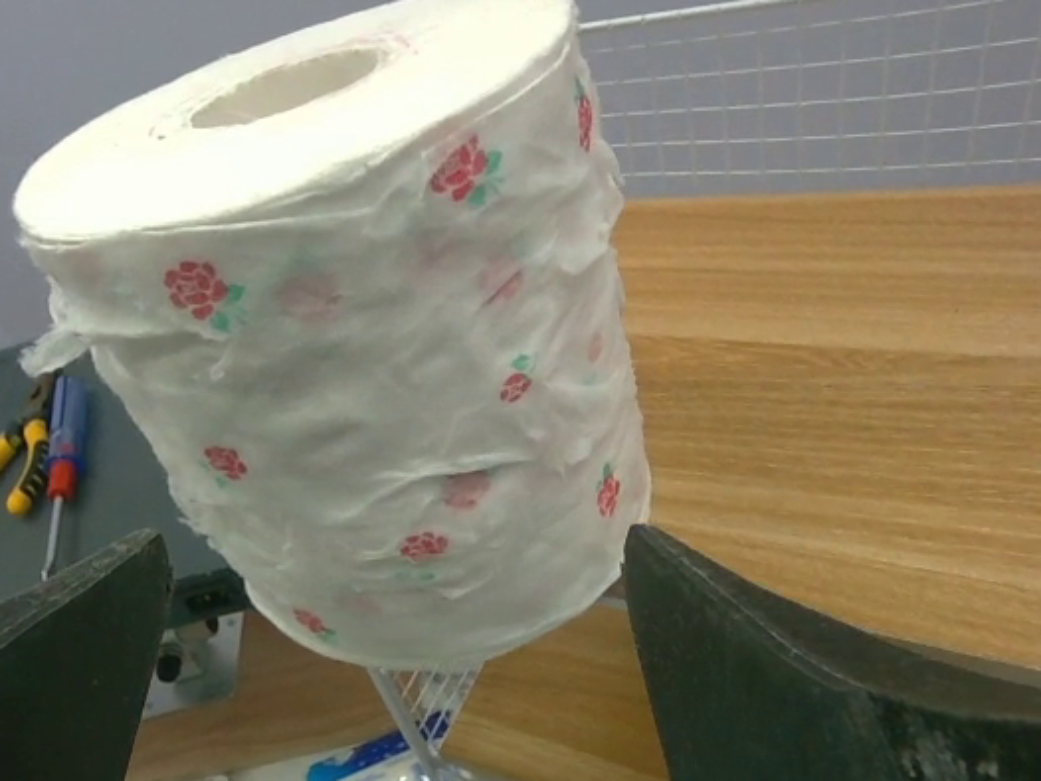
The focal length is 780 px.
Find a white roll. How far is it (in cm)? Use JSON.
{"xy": [329, 260], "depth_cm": 11.0}
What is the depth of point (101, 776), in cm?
11.7
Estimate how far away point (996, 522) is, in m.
0.162
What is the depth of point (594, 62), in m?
0.301
